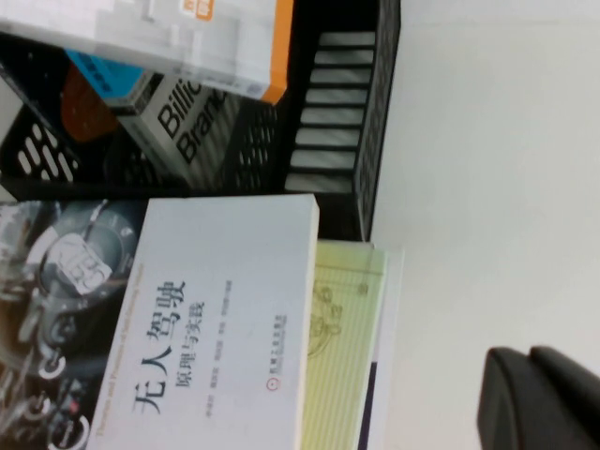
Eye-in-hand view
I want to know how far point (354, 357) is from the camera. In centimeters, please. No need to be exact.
29 cm
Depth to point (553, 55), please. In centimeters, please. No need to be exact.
47 cm
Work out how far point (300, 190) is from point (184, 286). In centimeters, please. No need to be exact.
16 cm
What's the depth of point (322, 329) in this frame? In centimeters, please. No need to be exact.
30 cm
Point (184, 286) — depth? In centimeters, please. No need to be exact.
32 cm
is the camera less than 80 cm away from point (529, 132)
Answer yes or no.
yes
